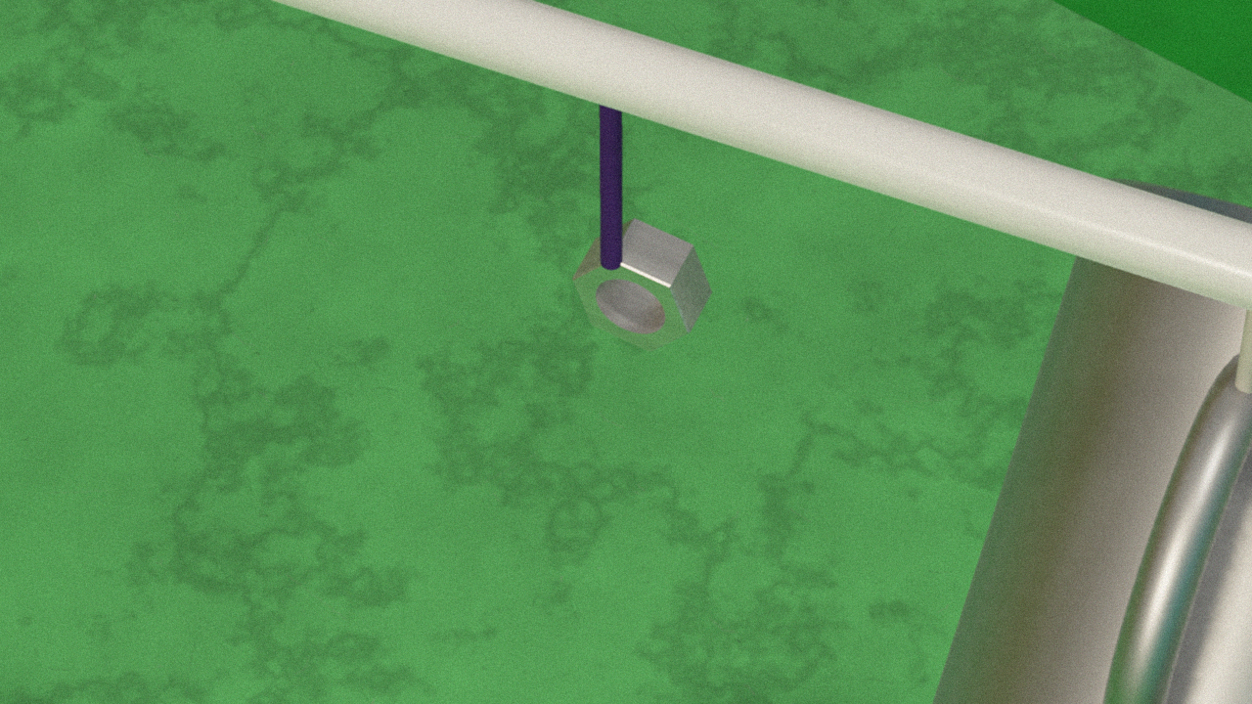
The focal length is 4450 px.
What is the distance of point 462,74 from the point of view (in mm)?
1241

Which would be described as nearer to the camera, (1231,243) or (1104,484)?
(1231,243)

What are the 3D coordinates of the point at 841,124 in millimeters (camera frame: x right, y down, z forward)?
(34, -36, 698)

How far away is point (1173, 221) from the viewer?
68.4cm

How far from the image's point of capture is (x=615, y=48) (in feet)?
2.325

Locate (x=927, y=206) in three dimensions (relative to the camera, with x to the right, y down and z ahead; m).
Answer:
(0.047, -0.023, 0.698)

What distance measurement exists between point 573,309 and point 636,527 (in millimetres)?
76

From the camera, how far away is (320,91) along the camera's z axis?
1.237 metres

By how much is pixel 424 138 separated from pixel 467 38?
0.511m

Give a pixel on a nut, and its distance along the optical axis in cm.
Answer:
(645,287), 75.1 cm

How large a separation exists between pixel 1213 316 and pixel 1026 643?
6.6 centimetres

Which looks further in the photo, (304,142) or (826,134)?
(304,142)

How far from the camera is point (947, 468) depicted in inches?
45.23

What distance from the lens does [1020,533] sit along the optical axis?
76.0 centimetres

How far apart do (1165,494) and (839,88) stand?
1.782ft

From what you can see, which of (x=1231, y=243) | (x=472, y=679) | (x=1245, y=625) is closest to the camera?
(x=1231, y=243)

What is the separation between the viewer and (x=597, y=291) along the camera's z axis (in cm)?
75.8

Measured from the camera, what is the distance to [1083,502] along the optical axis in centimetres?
74.7
